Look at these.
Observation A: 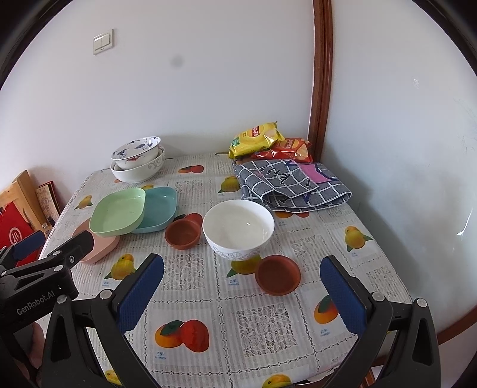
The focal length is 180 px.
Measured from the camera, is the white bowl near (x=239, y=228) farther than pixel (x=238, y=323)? Yep.
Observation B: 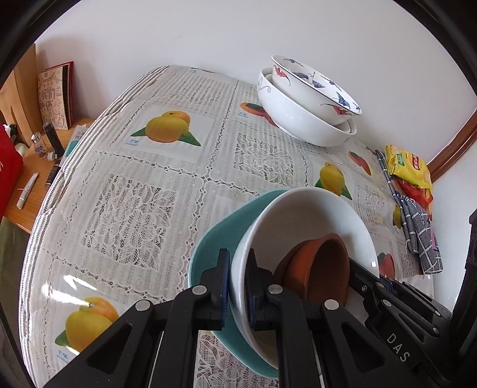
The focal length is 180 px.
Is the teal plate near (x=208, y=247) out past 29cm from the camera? Nope.
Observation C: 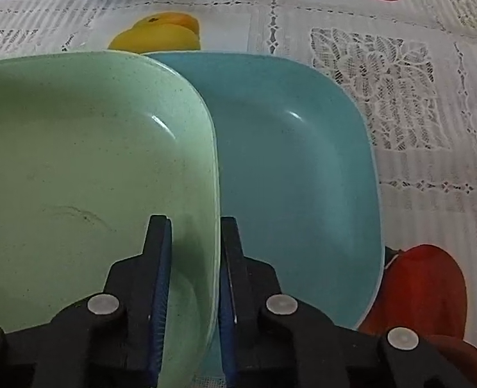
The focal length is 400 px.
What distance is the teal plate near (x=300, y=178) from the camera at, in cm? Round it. About 18cm.
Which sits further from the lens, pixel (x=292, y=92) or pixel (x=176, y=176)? Pixel (x=292, y=92).
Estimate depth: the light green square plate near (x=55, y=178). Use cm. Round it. About 15cm.
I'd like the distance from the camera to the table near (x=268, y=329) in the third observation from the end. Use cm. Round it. About 22cm.
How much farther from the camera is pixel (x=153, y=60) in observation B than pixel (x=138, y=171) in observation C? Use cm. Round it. 14cm.
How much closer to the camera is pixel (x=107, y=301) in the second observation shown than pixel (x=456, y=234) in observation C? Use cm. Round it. 7cm.
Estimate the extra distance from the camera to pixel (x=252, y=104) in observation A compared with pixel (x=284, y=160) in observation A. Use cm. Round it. About 11cm.
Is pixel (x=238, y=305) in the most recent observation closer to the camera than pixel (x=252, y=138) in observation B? Yep.
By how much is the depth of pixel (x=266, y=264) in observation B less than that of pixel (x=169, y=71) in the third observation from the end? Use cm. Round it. 35cm.
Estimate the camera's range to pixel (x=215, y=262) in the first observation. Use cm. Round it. About 32cm.
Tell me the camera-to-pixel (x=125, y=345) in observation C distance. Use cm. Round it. About 7cm.
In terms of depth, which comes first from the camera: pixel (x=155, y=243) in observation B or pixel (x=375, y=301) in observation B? Pixel (x=375, y=301) in observation B.
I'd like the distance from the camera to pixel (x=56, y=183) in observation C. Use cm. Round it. About 15cm.
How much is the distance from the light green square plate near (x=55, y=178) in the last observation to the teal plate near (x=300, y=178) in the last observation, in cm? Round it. About 11cm.
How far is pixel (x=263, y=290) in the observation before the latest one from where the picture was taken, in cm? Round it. About 8cm.
